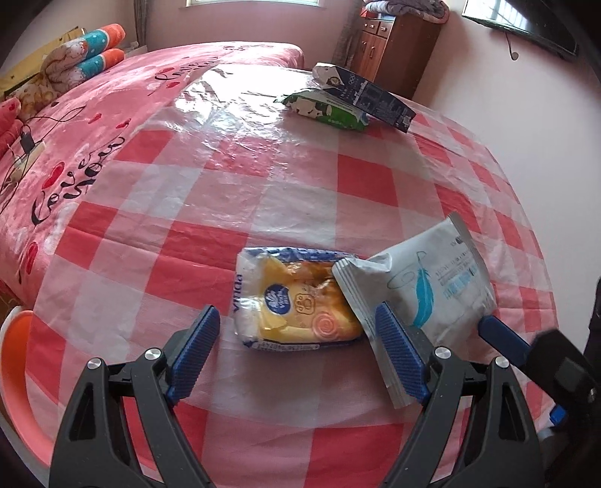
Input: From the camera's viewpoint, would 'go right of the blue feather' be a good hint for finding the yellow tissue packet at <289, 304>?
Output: no
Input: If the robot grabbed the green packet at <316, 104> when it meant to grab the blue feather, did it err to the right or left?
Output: left
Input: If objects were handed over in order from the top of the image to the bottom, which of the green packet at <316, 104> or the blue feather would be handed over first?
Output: the green packet
